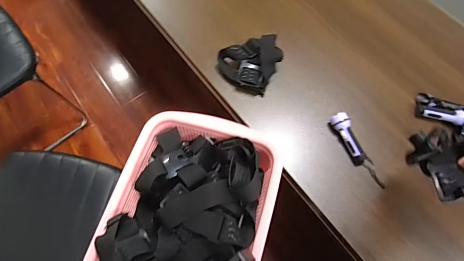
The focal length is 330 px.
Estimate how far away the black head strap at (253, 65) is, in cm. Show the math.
Endpoints: (217, 58), (283, 58)
True size ≈ 15.0 cm
Apparent size = 283 - 217 = 66 px
Depth = focal length · true size / apparent size = 330 · 15.0 / 66 = 75.0 cm
